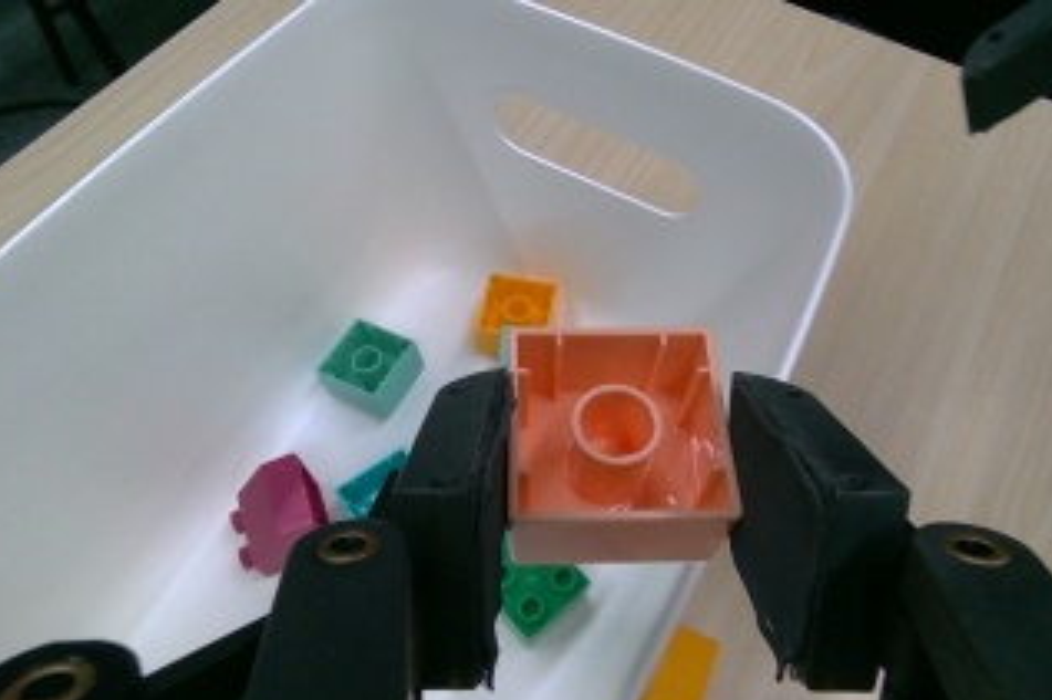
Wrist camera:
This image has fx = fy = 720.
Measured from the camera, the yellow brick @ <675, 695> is 24 centimeters away.
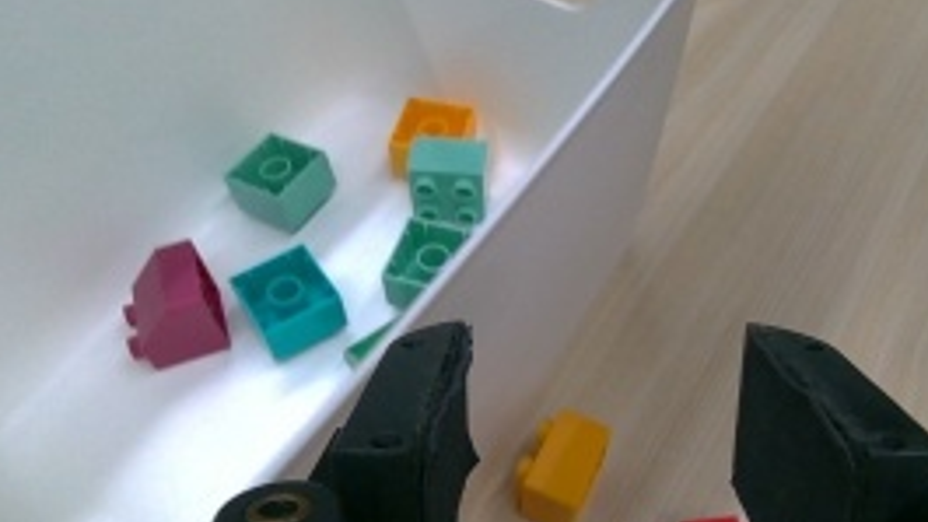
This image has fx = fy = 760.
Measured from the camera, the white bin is 24 centimeters away.
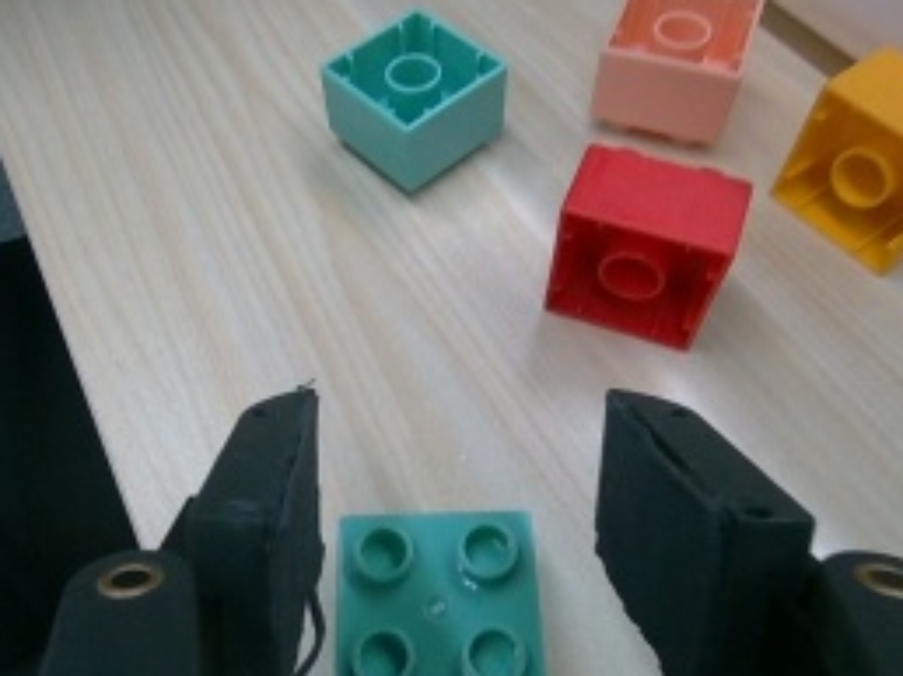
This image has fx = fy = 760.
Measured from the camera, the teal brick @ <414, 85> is 18 centimeters away.
